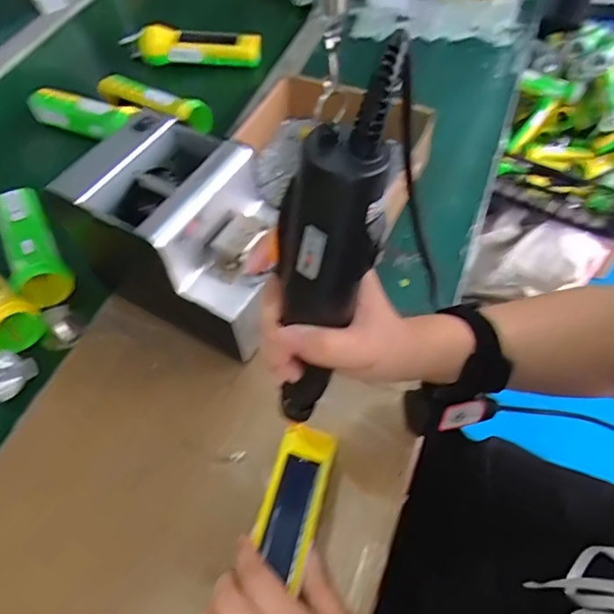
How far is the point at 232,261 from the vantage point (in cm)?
43.7

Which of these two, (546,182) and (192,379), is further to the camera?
(546,182)

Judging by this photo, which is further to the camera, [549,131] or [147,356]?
[549,131]

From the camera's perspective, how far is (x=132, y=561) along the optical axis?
47.0 centimetres

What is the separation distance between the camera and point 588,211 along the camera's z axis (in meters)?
1.098

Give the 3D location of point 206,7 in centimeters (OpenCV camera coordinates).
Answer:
(-25.8, -76.9, 132.8)

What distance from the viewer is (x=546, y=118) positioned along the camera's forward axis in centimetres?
123.8

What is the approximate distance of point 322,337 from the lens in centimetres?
27.3

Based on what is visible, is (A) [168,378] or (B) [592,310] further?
(A) [168,378]

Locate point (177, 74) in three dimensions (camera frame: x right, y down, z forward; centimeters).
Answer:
(-21.5, -38.6, 86.0)

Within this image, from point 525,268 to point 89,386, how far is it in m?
1.096

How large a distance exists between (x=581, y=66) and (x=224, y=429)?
1.153 meters

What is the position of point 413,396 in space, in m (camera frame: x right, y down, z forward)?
(0.081, 0.068, 0.392)

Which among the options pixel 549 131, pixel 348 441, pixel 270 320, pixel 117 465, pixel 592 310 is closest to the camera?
pixel 270 320

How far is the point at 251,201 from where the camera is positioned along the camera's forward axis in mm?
478

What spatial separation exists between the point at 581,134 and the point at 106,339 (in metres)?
1.194

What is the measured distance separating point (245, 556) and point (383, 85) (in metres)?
0.305

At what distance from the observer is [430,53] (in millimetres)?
708

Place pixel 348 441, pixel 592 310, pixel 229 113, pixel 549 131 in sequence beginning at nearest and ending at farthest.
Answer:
pixel 592 310 → pixel 348 441 → pixel 229 113 → pixel 549 131

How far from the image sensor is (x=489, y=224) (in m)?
1.218

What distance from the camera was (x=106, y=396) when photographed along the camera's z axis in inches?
19.54

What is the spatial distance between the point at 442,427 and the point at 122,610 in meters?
0.324

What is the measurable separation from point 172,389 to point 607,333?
36.7 centimetres
